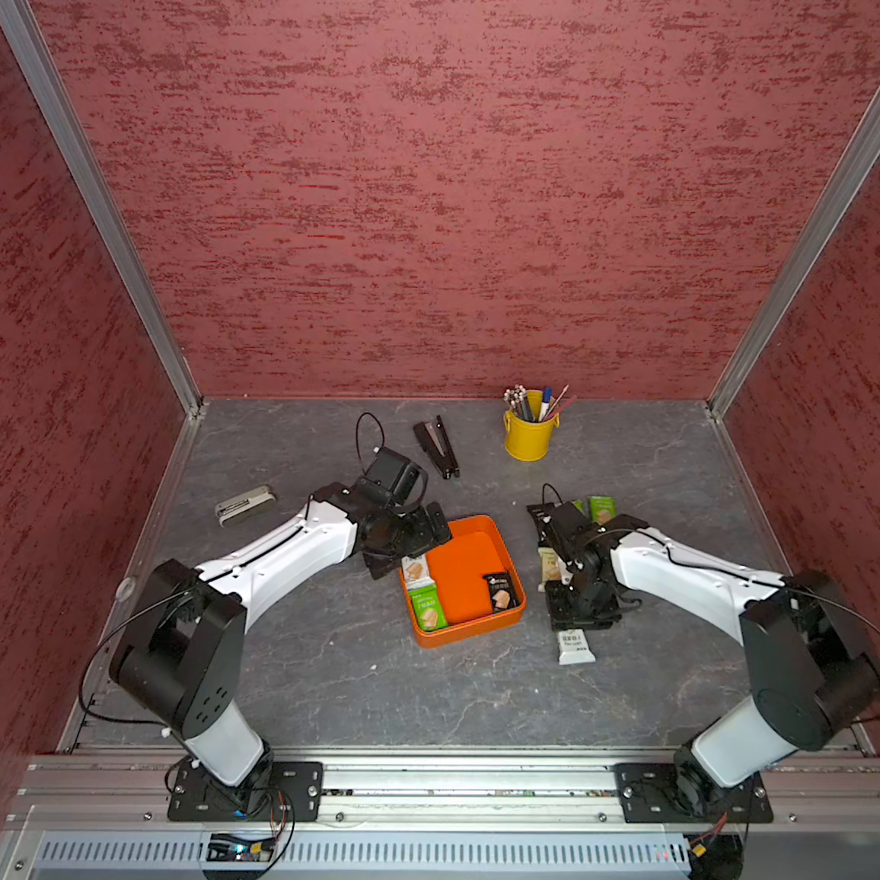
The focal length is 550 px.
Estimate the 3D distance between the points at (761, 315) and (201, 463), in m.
1.151
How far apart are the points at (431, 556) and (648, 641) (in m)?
0.382
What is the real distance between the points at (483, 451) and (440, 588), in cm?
32.3
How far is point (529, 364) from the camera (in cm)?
119.5
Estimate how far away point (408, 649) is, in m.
0.883
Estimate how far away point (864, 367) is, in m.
0.866
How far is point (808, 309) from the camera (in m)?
0.990
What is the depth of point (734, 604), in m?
0.499
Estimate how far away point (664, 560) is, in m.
0.587
